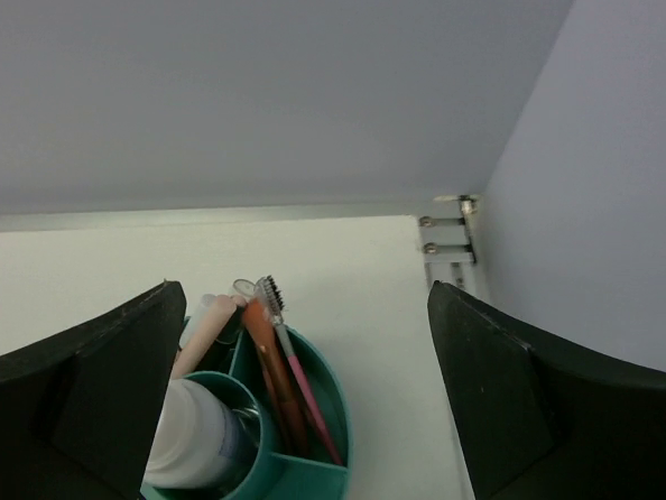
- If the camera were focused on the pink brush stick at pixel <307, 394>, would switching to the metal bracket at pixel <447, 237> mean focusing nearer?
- No
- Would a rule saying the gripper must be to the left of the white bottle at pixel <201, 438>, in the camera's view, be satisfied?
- No
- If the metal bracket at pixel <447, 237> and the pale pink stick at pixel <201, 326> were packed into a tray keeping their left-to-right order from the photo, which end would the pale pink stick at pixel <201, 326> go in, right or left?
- Left
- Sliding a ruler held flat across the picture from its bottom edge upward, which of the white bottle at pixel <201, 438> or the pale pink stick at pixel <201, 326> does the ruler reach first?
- The white bottle
